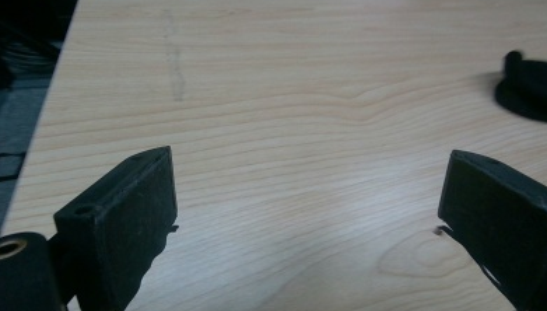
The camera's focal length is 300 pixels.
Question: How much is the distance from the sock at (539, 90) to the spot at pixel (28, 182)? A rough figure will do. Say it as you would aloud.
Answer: thirty-four centimetres

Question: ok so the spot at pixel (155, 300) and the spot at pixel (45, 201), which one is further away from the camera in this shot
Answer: the spot at pixel (45, 201)

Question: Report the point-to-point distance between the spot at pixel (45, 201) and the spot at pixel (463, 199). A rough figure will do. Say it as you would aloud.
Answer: seventeen centimetres

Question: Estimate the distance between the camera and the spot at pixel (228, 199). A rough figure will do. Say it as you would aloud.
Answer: fifteen centimetres

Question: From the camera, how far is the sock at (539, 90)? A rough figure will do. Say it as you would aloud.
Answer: twenty-two centimetres

